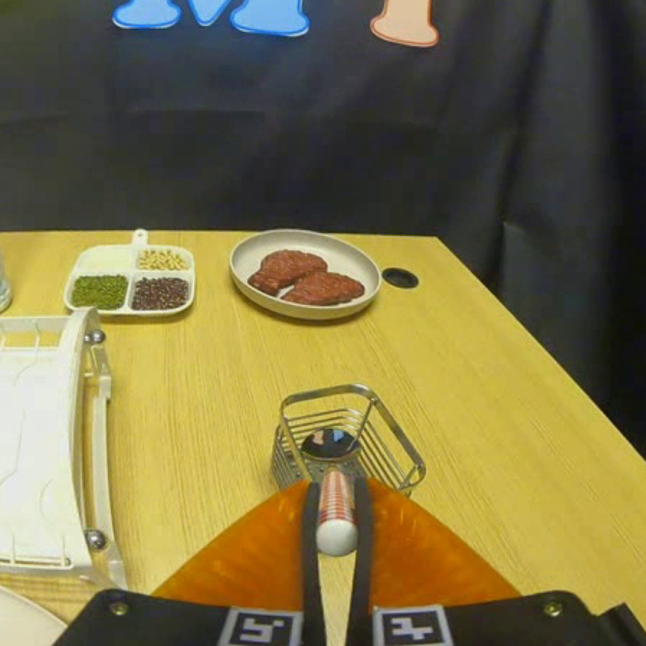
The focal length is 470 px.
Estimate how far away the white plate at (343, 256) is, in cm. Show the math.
Physical size ≈ 20.4 cm
Edges: (230, 258), (377, 291)
Size in the image = √((377 − 230)² + (291 − 258)²) = 151 px
Depth = focal length × physical size / size in the image = 470 × 20.4 / 151 = 63.5 cm
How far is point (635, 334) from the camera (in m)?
0.839
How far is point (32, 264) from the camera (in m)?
0.528
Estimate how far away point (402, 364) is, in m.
0.513
